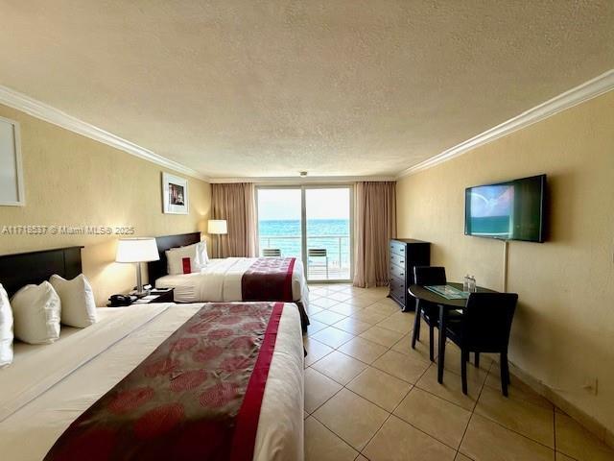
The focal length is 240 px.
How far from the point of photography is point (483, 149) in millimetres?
2631

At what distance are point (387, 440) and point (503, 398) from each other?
1.14m

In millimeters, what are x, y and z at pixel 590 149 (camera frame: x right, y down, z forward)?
(1982, -567, 1646)

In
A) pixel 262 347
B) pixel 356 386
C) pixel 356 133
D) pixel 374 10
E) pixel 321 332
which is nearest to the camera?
pixel 374 10

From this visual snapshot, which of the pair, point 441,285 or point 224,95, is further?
point 441,285

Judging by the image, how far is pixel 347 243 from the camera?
18.1 feet

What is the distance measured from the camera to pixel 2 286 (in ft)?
4.92

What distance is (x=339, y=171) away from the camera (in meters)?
4.45

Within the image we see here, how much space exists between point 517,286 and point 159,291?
12.5 feet

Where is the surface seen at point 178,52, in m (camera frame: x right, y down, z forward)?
(-0.69, -0.96, 1.27)

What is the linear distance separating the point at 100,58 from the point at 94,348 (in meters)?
1.68

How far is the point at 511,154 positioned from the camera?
7.46ft

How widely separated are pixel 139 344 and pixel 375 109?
8.00 ft

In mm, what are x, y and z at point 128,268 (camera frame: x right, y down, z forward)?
(-2146, 454, 2822)

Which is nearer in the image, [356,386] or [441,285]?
[356,386]

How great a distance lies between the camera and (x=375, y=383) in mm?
2146

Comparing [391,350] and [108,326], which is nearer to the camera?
[108,326]

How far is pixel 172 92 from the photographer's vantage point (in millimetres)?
1660

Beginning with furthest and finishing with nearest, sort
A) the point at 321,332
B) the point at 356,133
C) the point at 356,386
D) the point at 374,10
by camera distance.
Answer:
the point at 321,332
the point at 356,133
the point at 356,386
the point at 374,10

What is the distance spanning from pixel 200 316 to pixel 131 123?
1.87 metres

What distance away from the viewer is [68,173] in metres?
2.08

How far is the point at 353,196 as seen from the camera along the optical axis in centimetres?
519

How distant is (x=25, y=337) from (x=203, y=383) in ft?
4.27
